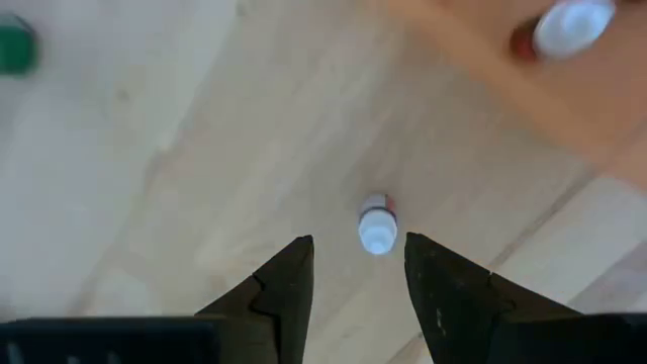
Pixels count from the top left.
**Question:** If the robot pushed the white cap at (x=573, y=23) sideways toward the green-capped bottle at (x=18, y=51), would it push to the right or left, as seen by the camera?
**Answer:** left

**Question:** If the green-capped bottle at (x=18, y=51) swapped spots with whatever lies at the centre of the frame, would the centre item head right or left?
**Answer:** left

